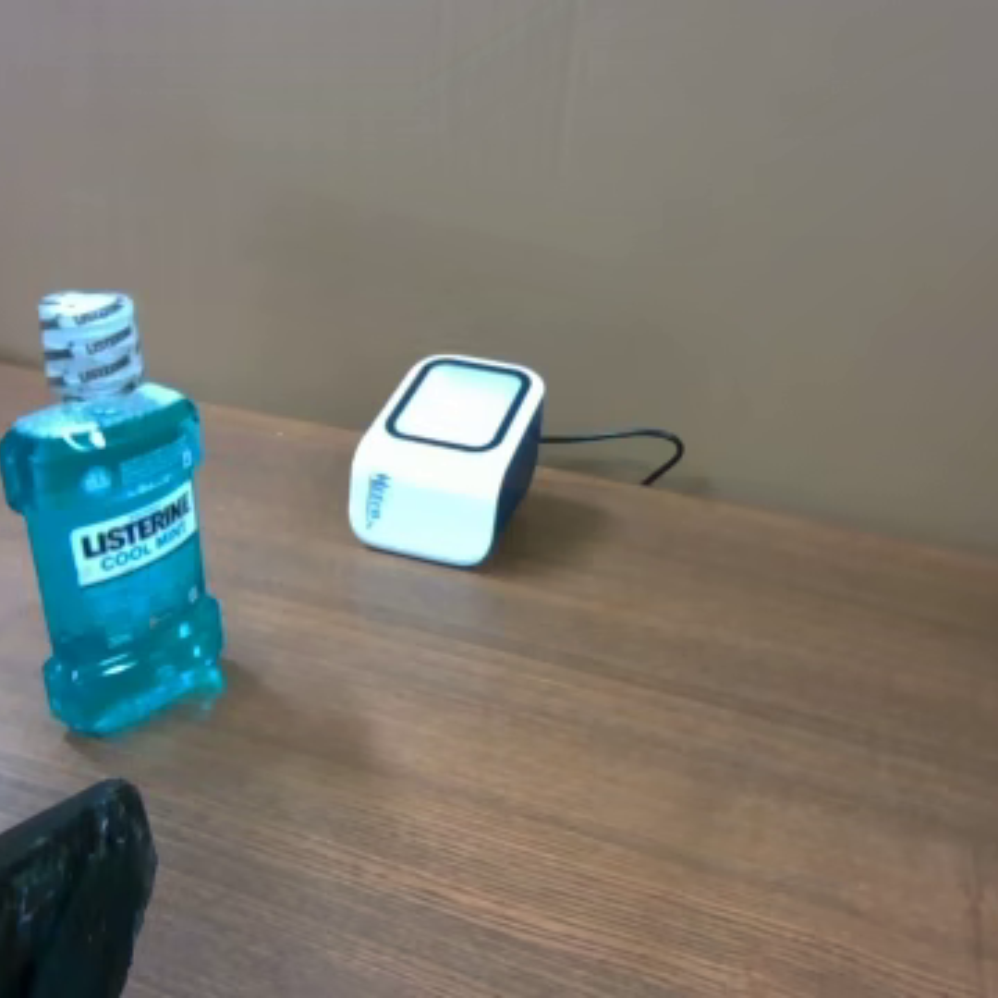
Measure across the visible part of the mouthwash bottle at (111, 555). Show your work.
Actual size ≈ 17.3 cm
Endpoints: (82, 293), (130, 725)
Size in the image = √((130 - 82)² + (725 - 293)²) = 435 px
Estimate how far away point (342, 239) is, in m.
0.662
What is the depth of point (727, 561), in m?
0.559
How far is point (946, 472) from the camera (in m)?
0.614
